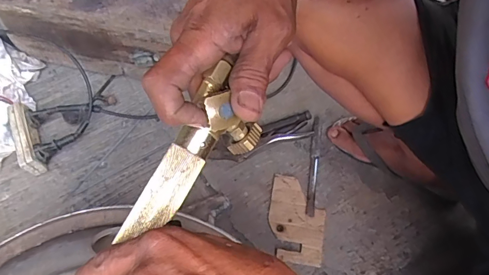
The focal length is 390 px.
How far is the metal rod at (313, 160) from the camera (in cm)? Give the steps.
Edge pixels: (316, 115), (310, 216)
True size ≈ 18.0 cm
Size in pixels = sqrt((316 - 310)^2 + (216 - 115)^2) = 101 px
Depth = focal length * true size / size in pixels = 390 * 18.0 / 101 = 69.5 cm
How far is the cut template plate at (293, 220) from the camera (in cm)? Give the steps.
Edge pixels: (295, 177), (288, 262)
True size ≈ 13.9 cm
Size in pixels = sqrt((295 - 288)^2 + (262 - 177)^2) = 85 px
Depth = focal length * true size / size in pixels = 390 * 13.9 / 85 = 63.8 cm
